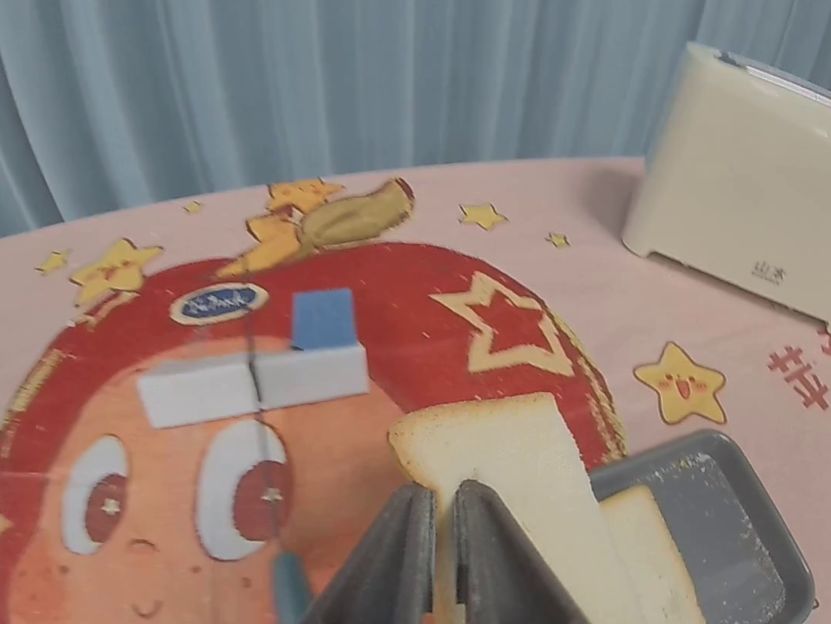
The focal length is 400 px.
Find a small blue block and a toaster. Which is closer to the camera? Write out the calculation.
Small blue block: pixel (326, 311), depth ≈ 24.9 cm
Toaster: pixel (782, 192), depth ≈ 21.5 cm
Comparison: 21.5 < 24.9
Closer to the camera: toaster
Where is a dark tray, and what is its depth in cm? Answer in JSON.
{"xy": [747, 566], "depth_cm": 12.9}
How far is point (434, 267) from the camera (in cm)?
28.7
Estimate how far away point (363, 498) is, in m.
0.164
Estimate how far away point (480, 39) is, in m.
0.783
